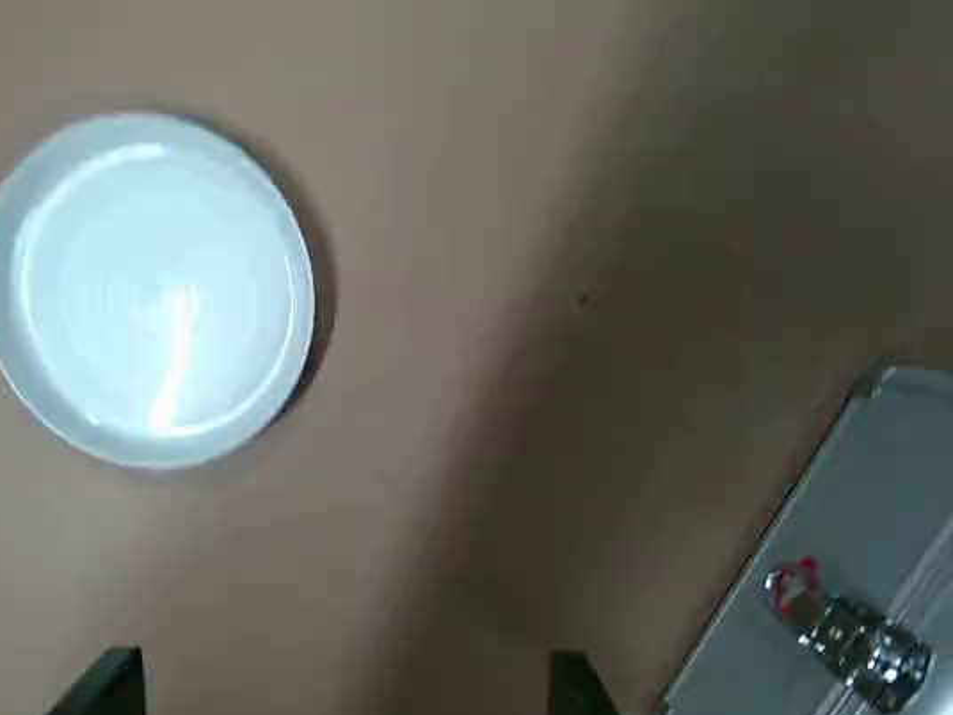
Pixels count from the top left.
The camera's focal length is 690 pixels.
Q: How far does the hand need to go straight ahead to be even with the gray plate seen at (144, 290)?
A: 23.8 cm
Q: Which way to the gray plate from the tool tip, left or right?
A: left
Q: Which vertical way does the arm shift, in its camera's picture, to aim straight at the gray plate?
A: up
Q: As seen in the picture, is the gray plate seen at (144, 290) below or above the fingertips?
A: above
